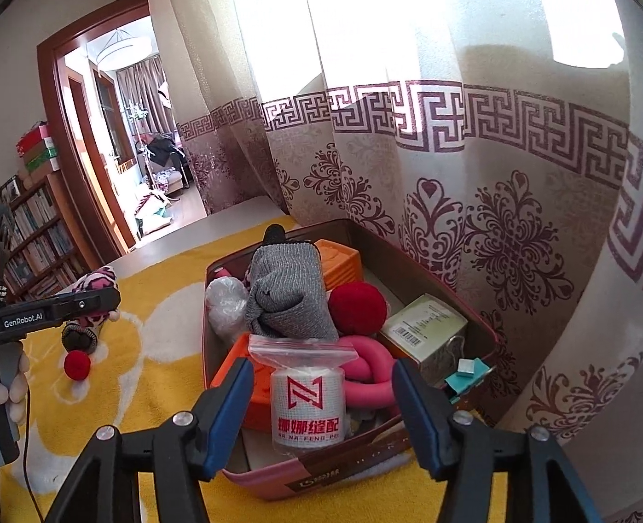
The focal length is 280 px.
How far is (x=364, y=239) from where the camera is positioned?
1.001 ft

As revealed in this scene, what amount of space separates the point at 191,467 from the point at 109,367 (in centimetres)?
32.2

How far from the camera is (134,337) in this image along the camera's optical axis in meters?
0.308

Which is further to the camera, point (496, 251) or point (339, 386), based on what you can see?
point (496, 251)

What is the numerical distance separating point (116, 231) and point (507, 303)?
86.62 inches

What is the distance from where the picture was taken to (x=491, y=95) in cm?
17.5

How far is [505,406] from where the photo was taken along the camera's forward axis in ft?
0.892

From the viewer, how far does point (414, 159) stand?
0.176 metres

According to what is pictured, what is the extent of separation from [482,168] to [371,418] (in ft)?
0.748

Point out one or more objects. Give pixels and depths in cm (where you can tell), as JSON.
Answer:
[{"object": "small green carton", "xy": [425, 332], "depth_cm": 17.4}, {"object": "red pom-pom ball", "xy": [356, 308], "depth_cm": 17.6}, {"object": "grey sock", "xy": [288, 293], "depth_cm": 15.6}, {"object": "red tin box", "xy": [280, 478], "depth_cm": 10.9}, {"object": "small red pom-pom", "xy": [78, 366]}, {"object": "patterned curtain", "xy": [488, 232], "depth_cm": 24.8}]

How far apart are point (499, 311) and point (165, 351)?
378 millimetres

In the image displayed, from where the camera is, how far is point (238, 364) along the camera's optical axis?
0.104 metres

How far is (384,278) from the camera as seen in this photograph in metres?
0.293

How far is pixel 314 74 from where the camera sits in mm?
356

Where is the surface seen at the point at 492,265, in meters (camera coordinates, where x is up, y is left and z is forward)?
(0.000, -0.180, 0.259)

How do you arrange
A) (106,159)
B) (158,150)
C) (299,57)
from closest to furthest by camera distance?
(299,57) < (106,159) < (158,150)

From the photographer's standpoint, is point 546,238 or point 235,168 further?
point 235,168

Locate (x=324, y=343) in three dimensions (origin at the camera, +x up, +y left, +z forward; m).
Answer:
(-0.045, -0.002, 0.151)
